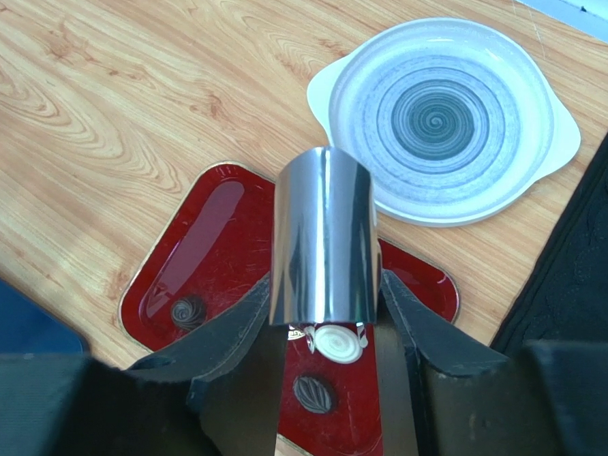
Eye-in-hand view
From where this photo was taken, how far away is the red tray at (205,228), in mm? 385
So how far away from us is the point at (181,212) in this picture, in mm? 380
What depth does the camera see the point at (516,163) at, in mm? 350
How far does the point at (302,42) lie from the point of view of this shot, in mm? 422
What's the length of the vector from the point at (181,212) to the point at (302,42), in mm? 199
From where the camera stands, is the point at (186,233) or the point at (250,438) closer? point at (250,438)
